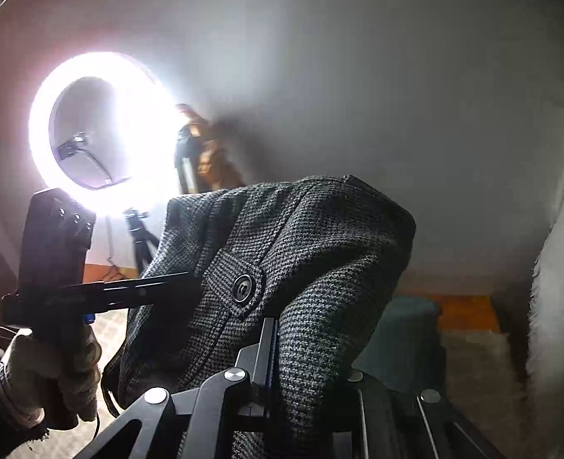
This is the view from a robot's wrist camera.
How far from point 496,145 is point 252,80?
1. 215.0 centimeters 2. 113.2 centimeters 3. 31.3 centimeters 4. 59.6 centimeters
Answer:
3
Judge whether point 456,65 lies more than 40 centimeters away from the camera.
1. Yes 2. No
Answer:
2
Estimate the camera's range to point 311,395.
1. 3.2 centimeters 2. 6.9 centimeters 3. 10.1 centimeters 4. 4.7 centimeters
Answer:
2
How far into the scene is point 207,91, counting from the camera?
1. 14.2 centimeters 2. 3.3 centimeters 3. 6.8 centimeters 4. 29.5 centimeters
Answer:
4
